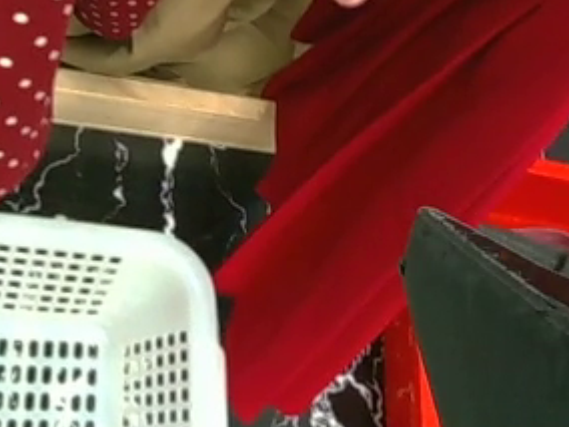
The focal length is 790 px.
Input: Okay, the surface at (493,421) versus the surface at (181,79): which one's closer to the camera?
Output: the surface at (493,421)
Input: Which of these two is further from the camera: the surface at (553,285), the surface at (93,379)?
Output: the surface at (93,379)
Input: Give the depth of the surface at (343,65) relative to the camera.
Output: about 45.8 cm
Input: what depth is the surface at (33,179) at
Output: about 52.4 cm
